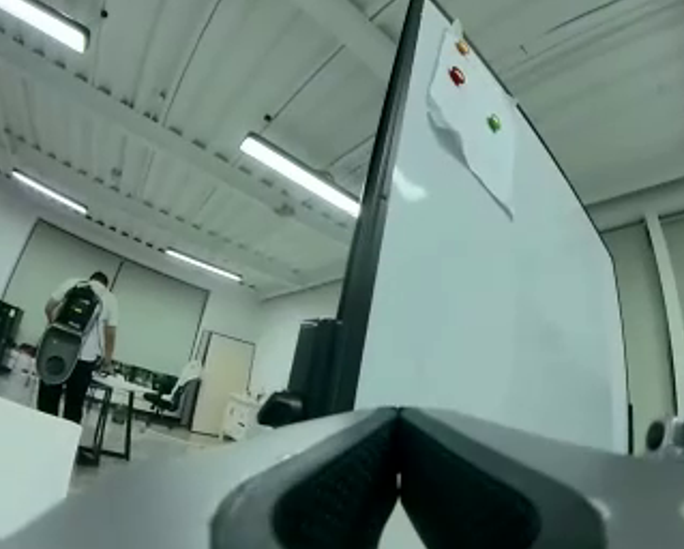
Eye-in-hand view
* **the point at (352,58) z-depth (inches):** 66
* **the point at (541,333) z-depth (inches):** 16
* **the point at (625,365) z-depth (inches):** 33
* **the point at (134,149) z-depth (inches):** 115
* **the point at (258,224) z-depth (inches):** 151
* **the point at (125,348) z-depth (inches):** 176
